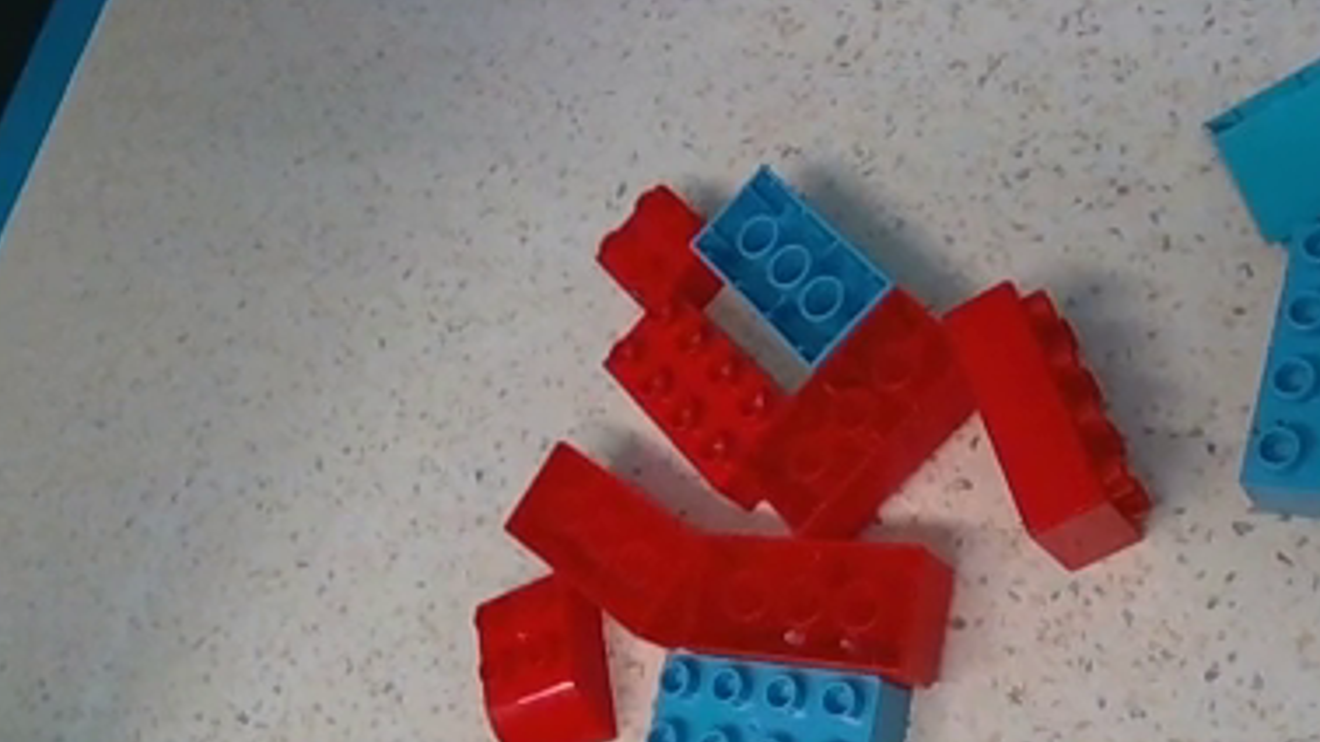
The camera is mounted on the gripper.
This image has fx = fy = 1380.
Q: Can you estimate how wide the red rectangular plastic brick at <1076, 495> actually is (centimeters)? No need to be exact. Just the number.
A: 3
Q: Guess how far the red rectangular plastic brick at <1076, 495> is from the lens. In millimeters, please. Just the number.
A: 304
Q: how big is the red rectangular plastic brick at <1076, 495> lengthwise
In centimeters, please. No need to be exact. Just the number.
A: 7
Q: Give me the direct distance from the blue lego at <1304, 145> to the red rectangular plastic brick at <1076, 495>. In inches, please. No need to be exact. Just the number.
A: 4
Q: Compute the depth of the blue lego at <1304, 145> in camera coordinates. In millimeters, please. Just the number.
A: 306
